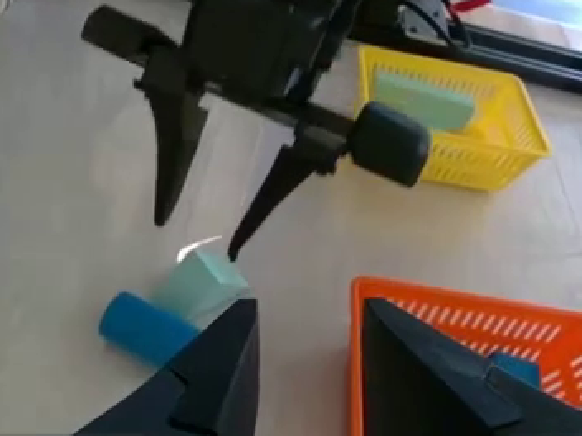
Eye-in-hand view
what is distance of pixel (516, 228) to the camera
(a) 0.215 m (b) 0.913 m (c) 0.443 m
c

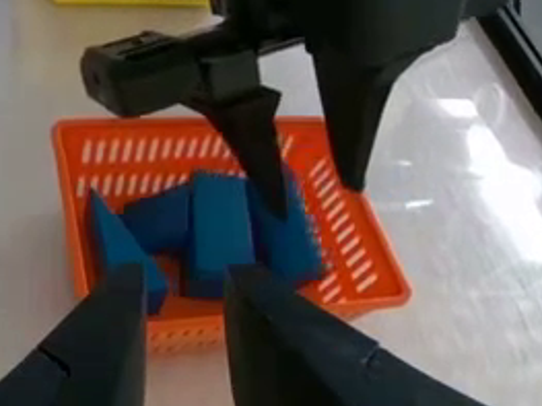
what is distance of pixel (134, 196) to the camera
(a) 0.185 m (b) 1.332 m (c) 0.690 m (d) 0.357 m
d

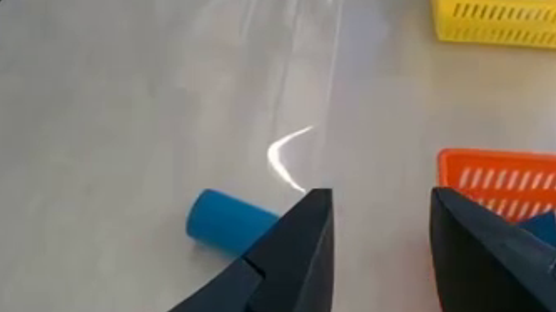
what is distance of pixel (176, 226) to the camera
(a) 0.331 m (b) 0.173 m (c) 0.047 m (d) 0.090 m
a

